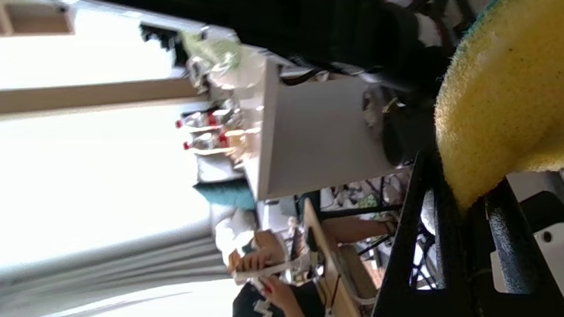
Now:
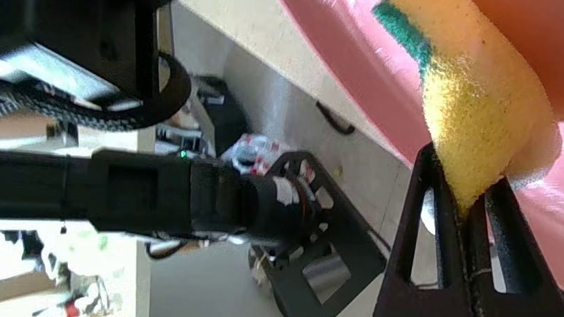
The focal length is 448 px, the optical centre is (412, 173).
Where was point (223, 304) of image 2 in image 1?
[336, 139]
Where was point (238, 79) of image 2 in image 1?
out of view
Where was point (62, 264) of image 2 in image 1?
[204, 76]
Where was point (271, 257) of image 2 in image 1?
[400, 104]
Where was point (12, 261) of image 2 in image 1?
[166, 66]
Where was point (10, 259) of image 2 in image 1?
[164, 65]
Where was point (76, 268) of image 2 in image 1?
[215, 81]
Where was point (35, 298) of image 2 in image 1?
[183, 102]
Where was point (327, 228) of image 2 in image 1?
hidden
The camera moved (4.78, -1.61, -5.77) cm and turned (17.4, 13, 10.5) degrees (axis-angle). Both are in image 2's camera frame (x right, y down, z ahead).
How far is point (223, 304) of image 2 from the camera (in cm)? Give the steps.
Same point in image 1: (336, 139)
Lens distortion: small
Corrected for the turn = (336, 139) rotated by (-17.4, -13, -10.5) degrees = (229, 305)
Shift in x = 229 - 223 = 6 px, too small to triangulate
Depth ~ 172.7 cm
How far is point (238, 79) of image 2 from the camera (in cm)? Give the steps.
Same point in image 1: out of view, so can't triangulate
Depth ~ 234.0 cm
